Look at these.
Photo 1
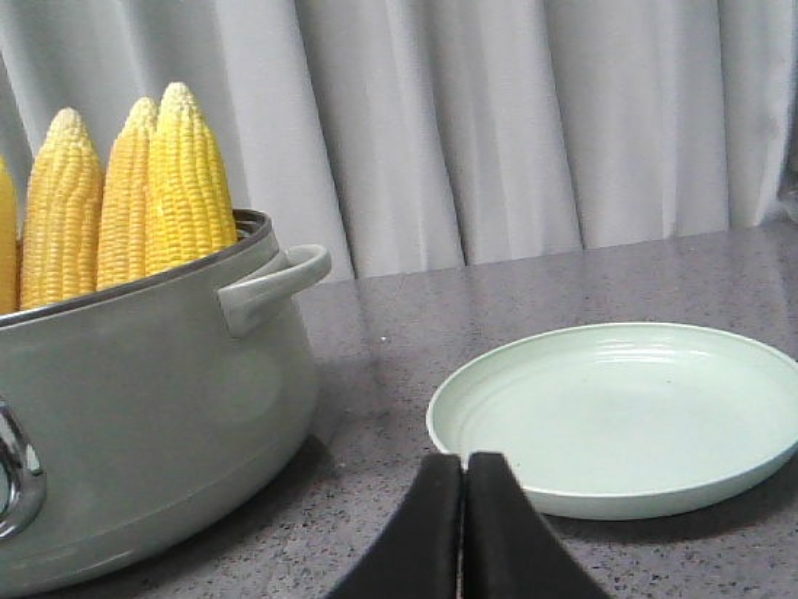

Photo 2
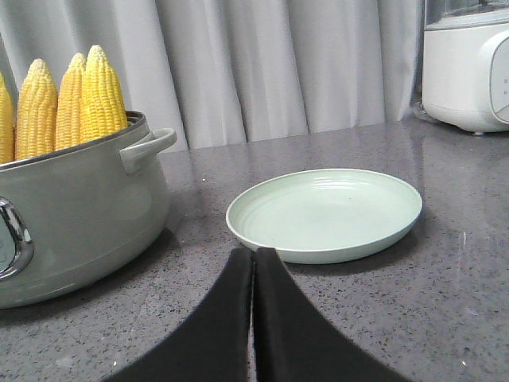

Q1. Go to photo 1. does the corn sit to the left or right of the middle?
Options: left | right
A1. left

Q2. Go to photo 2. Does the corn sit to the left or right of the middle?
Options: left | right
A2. left

